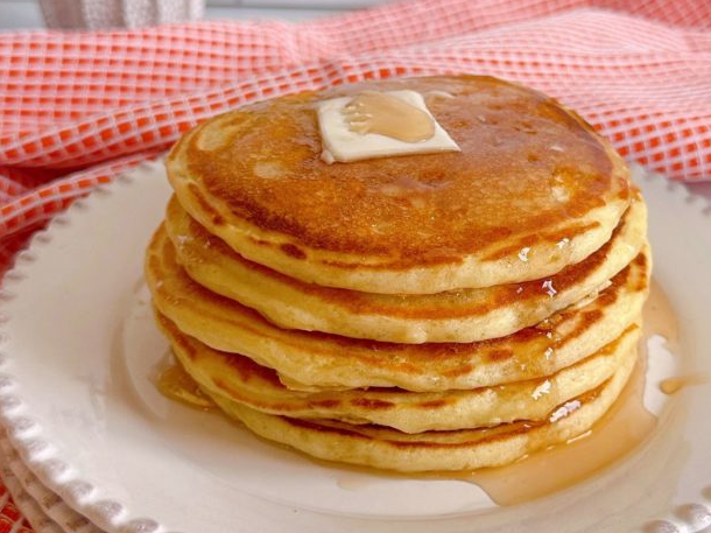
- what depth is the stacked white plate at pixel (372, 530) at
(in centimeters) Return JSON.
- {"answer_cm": 35.8}
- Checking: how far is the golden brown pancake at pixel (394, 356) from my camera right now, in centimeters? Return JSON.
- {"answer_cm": 37.3}
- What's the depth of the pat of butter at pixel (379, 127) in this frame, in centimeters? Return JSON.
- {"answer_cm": 41.6}
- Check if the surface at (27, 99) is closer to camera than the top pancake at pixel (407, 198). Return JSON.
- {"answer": false}
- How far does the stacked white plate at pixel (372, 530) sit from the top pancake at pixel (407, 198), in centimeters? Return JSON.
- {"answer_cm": 8.4}
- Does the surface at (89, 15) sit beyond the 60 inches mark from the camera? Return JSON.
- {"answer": false}
